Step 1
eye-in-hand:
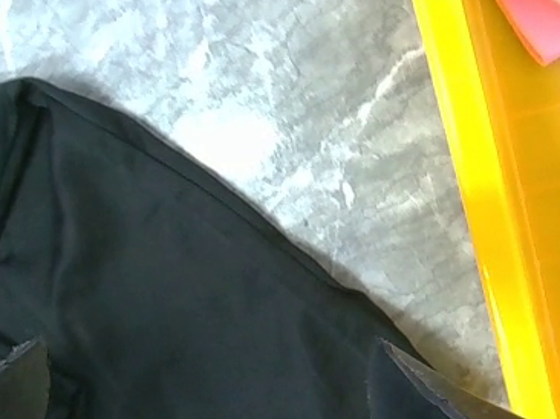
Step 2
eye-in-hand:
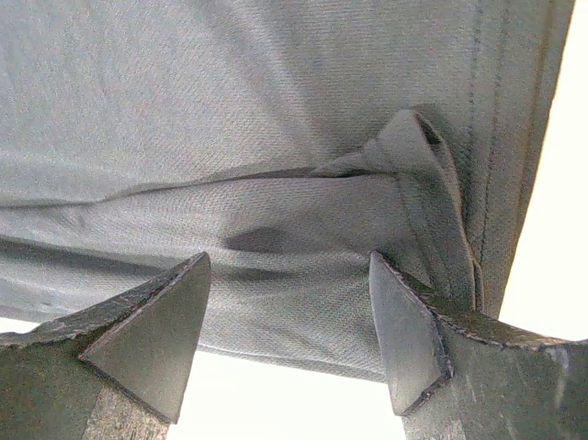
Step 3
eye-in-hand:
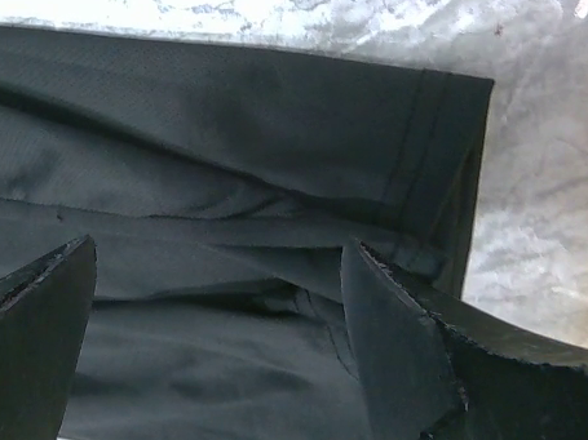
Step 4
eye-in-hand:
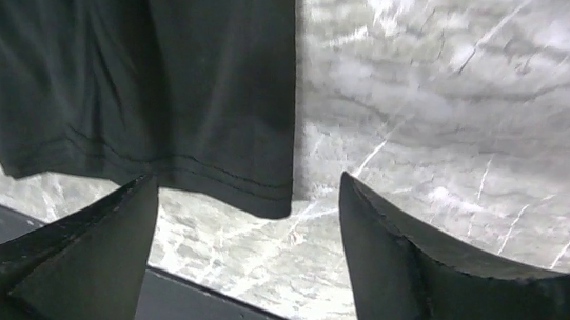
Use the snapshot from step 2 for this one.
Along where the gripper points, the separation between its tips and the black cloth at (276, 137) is one inch.
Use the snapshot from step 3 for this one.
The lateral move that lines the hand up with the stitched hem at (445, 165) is three inches right.
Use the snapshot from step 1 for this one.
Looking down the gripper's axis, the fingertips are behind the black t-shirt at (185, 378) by three inches.
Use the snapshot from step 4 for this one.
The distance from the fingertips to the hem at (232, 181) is two inches.
